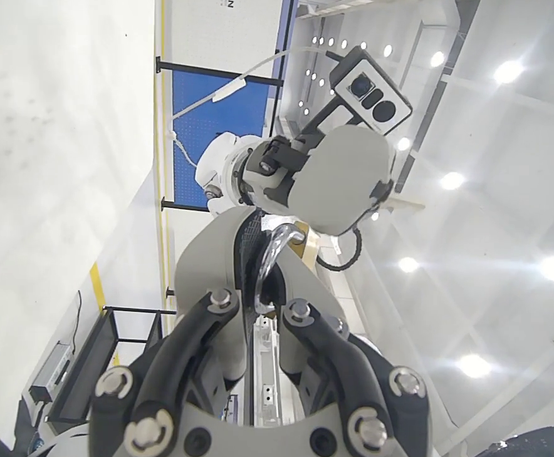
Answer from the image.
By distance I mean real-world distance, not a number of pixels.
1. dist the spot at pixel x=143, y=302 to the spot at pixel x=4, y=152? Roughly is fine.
approx 12 ft
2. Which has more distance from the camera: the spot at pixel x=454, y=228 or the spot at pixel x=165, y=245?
The spot at pixel x=454, y=228 sits farther back.
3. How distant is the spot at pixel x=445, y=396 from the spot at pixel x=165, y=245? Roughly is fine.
24 ft or so.
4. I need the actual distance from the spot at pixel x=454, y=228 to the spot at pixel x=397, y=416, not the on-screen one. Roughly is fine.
Best guess: 29 ft.
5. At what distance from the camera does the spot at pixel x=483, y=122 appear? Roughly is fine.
I'd say 26 ft.
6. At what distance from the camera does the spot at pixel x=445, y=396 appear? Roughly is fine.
Looks like 23 ft.
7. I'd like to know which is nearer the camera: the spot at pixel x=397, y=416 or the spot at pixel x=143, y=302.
The spot at pixel x=397, y=416 is closest.
